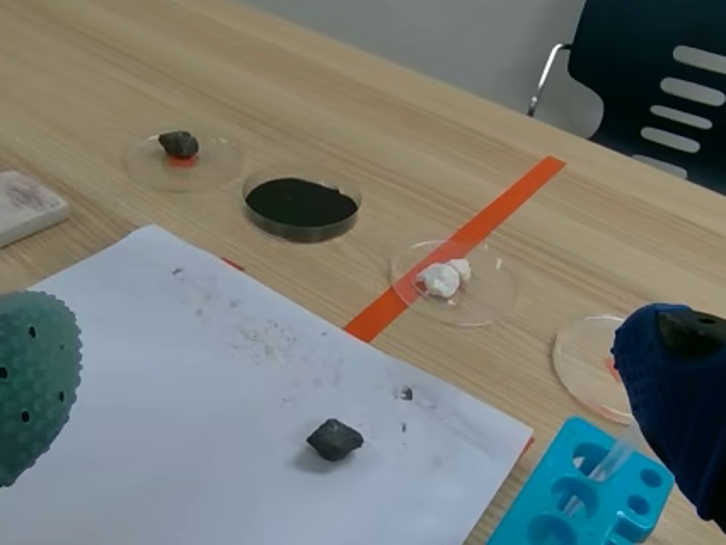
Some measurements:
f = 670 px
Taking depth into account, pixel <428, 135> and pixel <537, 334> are twenty-seven centimetres apart.
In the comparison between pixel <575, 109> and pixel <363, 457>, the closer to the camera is pixel <363, 457>.
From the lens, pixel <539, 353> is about forty-two centimetres away.
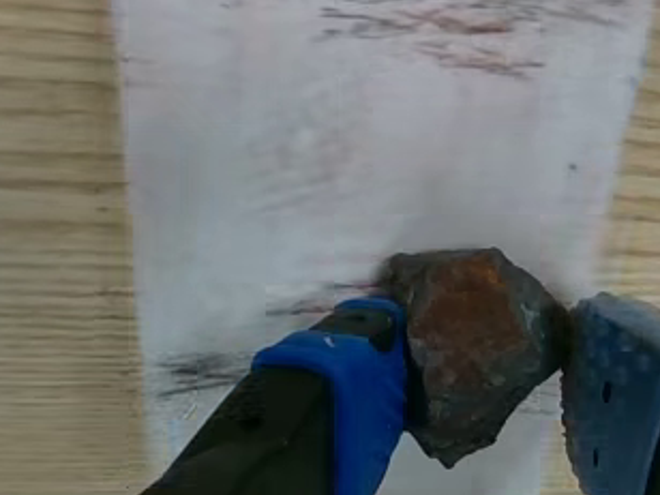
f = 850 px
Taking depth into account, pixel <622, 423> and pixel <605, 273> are three centimetres apart.
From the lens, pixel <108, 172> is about twelve centimetres away.
